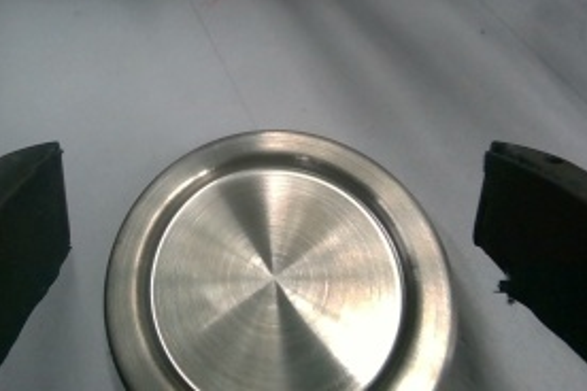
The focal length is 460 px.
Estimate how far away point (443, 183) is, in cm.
12.5
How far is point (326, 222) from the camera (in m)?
0.103
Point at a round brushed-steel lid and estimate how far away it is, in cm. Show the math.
Location: (277, 273)
Opposite edges: (111, 261), (443, 261)
Apparent size = 443 - 111 = 332 px
Physical size ≈ 7.0 cm
Distance = focal length × physical size / apparent size = 460 × 7.0 / 332 = 9.7 cm
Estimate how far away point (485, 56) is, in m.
0.148
